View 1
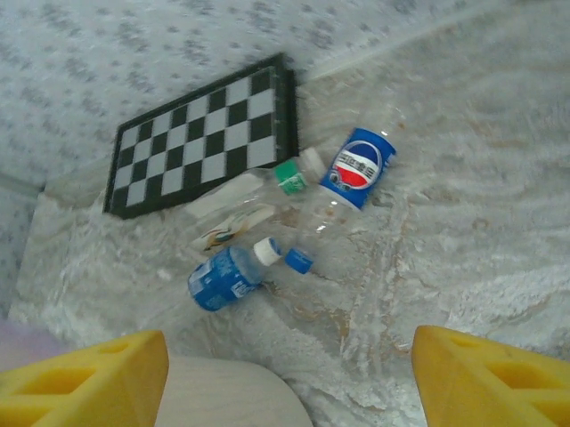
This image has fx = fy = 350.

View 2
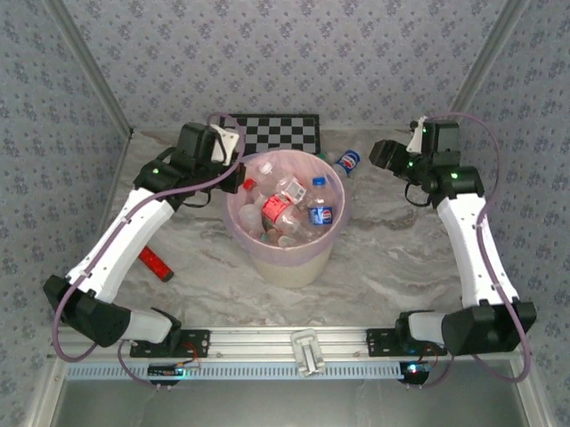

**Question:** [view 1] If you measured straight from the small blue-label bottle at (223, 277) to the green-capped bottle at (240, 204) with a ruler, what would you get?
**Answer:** Around 93 mm.

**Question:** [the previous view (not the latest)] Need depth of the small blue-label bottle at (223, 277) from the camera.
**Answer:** Around 404 mm.

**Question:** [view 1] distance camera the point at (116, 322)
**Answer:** Around 553 mm.

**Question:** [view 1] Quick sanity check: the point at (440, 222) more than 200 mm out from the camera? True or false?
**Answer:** True.

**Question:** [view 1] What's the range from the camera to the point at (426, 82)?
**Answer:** Around 426 mm.

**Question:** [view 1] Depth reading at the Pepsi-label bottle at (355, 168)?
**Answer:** Around 370 mm.

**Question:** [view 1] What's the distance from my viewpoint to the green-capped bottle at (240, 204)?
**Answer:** Around 437 mm.

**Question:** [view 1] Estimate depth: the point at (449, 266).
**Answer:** Around 349 mm.

